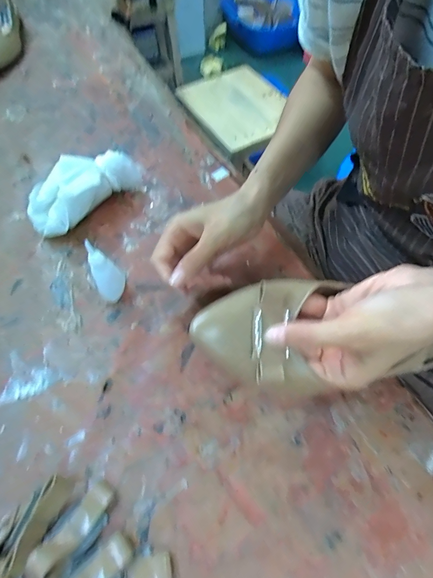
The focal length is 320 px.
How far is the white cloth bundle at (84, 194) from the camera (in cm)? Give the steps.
Endpoints: (30, 220), (131, 158)
True span ≈ 14.9 cm
Span in the image = √((131 - 30)² + (220 - 158)²) = 119 px
Depth = focal length · true span / span in the image = 320 · 14.9 / 119 = 40.1 cm
